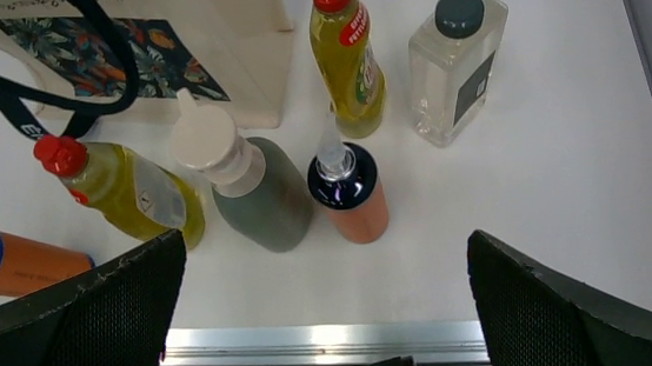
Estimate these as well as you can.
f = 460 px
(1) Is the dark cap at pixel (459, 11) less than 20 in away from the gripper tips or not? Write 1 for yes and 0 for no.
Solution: 1
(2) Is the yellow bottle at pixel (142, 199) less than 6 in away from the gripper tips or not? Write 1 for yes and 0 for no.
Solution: 0
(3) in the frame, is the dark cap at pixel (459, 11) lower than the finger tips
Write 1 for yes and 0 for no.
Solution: 0
